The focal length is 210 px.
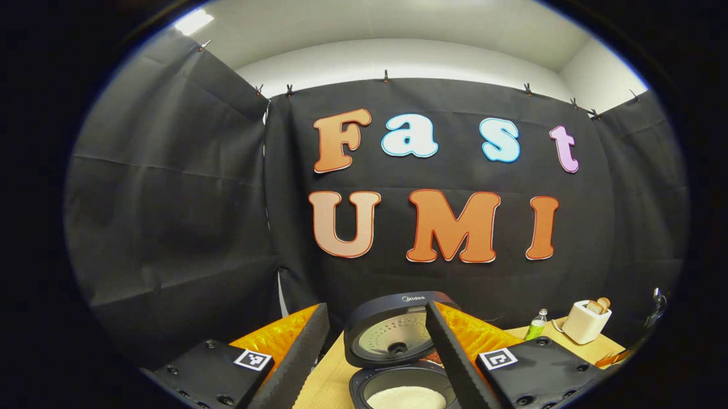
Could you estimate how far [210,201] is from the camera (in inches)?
25.58

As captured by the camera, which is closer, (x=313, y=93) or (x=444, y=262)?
(x=444, y=262)

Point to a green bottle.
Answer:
(535, 326)

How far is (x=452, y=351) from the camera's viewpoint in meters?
0.078

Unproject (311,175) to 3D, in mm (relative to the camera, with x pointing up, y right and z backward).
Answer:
(155, -246, -956)

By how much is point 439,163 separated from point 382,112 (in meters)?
0.385

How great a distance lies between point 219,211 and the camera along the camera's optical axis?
2.279 ft

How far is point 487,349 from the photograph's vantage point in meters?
0.068

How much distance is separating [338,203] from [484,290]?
74.6 centimetres

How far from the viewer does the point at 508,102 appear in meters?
0.716

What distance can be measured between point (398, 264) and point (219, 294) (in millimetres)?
727

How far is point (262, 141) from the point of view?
1019 millimetres

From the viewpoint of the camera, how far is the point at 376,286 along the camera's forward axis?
0.804 metres

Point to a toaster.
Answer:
(584, 320)

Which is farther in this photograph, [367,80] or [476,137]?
[367,80]

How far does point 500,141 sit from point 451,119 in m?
0.236

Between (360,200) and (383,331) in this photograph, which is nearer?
(383,331)

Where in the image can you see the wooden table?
(321,402)

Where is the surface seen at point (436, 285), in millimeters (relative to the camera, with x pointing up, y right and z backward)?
(-359, 284, -728)

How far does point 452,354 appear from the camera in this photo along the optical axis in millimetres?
76

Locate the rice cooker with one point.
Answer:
(402, 396)
